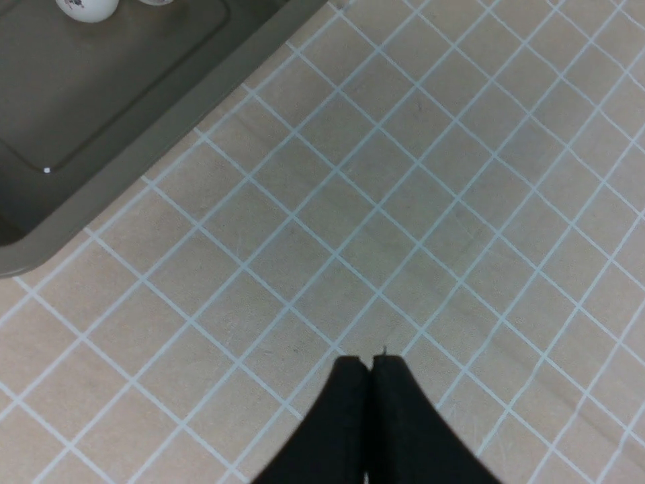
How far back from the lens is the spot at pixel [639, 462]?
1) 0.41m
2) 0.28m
1

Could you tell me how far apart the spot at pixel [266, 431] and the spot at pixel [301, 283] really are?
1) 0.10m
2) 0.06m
1

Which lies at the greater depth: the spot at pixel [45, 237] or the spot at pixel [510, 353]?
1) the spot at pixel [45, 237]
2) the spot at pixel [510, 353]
2

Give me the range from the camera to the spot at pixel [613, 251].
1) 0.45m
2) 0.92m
1

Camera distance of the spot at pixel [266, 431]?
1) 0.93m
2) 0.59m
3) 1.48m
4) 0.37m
4

